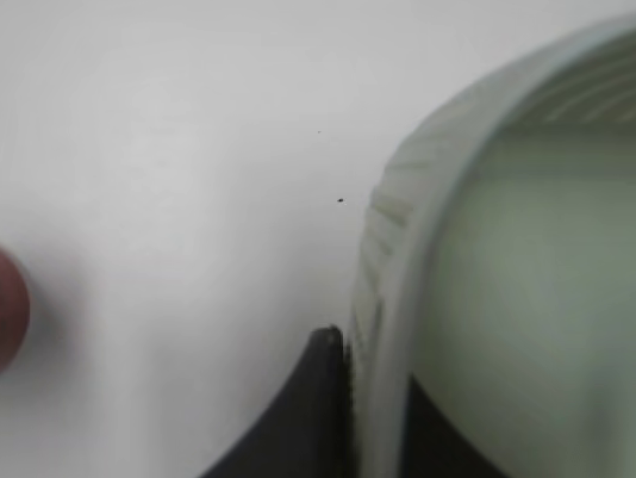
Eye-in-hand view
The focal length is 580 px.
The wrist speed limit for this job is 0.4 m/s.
Question: Find the distance between the spot at pixel (73, 308) and the spot at pixel (72, 235). (Unit: centimeters)
Answer: 2.4

Question: What distance is the spot at (170, 93) from the camera at (centimeters)?
Answer: 20.1

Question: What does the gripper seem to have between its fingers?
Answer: The rim of a pale green, ribbed container appears to be between its dark fingers.

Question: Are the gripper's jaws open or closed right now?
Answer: They look mostly closed, with only a narrow gap between them.

Question: What is the distance between the spot at pixel (187, 397) and the spot at pixel (550, 199), measured point to point (centimeters)?
Answer: 13.5

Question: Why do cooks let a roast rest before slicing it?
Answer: Resting helps the meat hold on to more of its juices when it is cut.

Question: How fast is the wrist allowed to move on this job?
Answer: At most 0.4 m/s.

Question: Please give distance of the spot at (170, 93) from the spot at pixel (168, 136). (Unit: centimeters)
Answer: 1.5

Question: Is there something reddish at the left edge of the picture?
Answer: Yes, part of a rounded reddish-brown object shows at the left edge.

